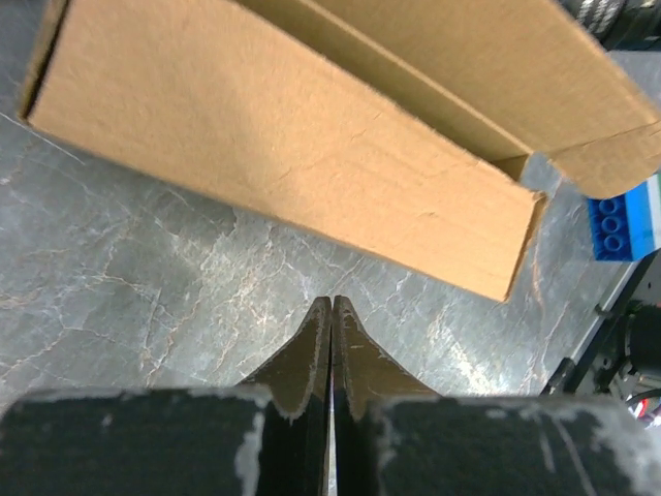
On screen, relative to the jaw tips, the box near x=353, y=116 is higher.
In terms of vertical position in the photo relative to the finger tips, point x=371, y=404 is further down.
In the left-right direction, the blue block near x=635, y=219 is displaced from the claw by 0.247 m to the right.
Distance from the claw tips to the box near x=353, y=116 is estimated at 0.062 m.
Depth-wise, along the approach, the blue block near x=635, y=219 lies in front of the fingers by 0.167 m.
